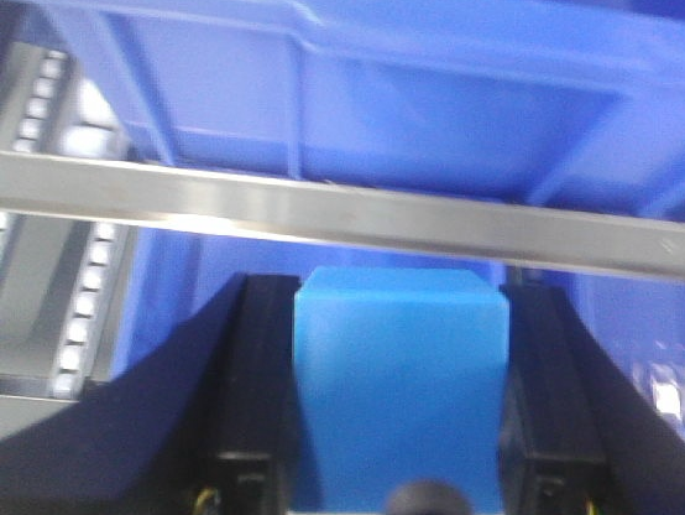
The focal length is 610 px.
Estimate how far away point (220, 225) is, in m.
0.350
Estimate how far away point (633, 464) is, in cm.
7.1
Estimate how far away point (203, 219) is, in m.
0.347
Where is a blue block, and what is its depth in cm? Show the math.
Location: (402, 349)
Edge pixels: (398, 485), (402, 271)
Apparent size = √((402 − 398)² + (485 − 271)²) = 214 px
Physical size ≈ 3.5 cm
Depth = focal length × physical size / apparent size = 610 × 3.5 / 214 = 10.0 cm
